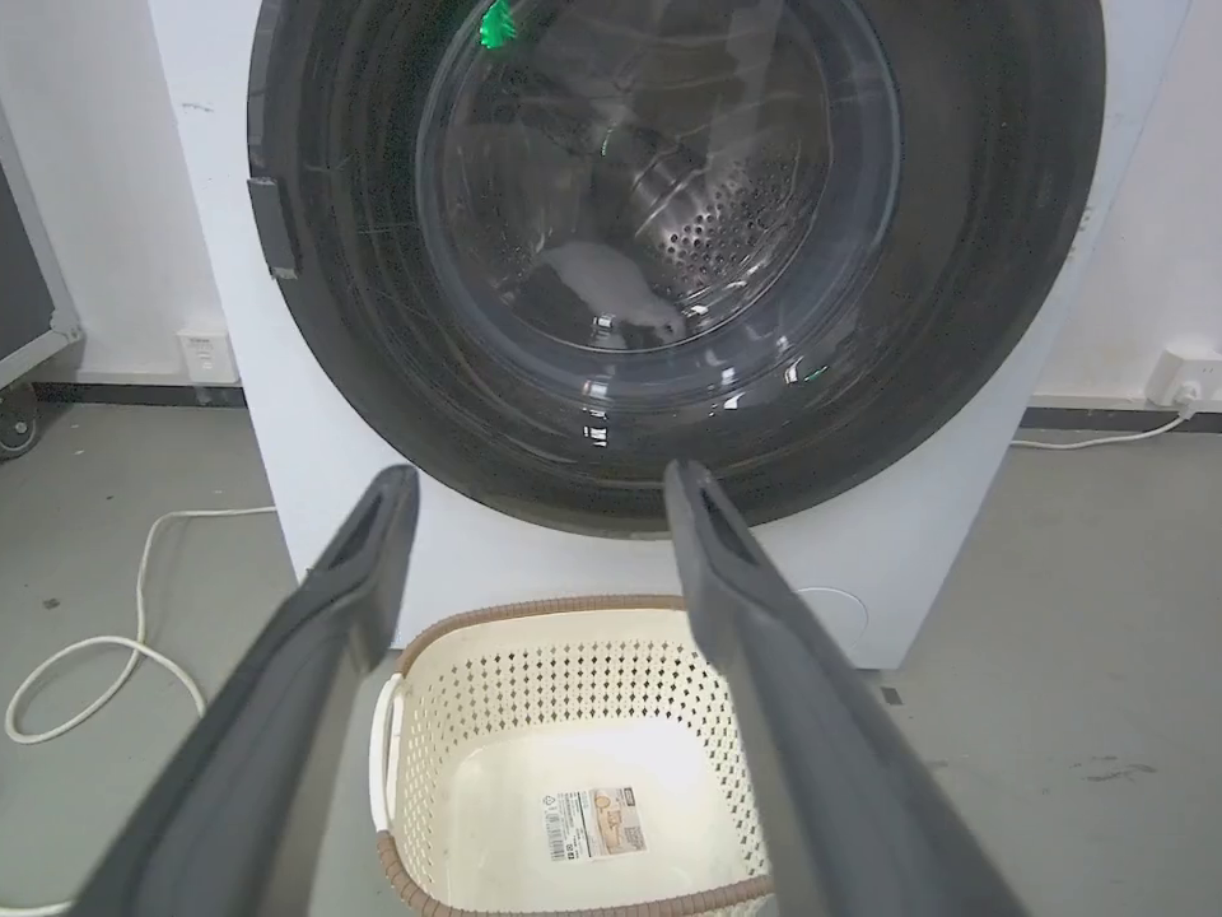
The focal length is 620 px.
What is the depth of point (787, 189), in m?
0.42
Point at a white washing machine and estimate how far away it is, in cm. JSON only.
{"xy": [624, 233], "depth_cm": 45.4}
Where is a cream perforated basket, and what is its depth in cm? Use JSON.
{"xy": [556, 711], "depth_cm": 59.8}
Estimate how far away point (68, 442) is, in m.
1.08
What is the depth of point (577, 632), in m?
0.56
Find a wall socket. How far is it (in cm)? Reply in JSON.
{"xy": [1190, 371], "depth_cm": 98.6}
